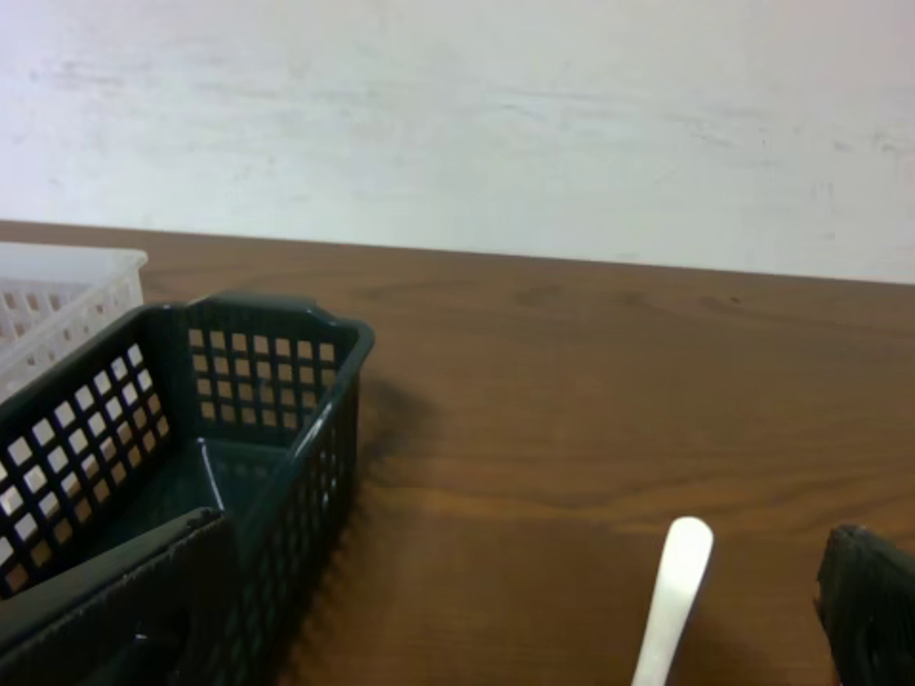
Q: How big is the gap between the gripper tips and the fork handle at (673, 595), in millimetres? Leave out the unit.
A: 223
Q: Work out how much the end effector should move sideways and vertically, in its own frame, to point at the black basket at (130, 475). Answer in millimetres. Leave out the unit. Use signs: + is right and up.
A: (-201, -121)
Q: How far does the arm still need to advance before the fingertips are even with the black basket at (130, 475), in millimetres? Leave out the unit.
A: 182
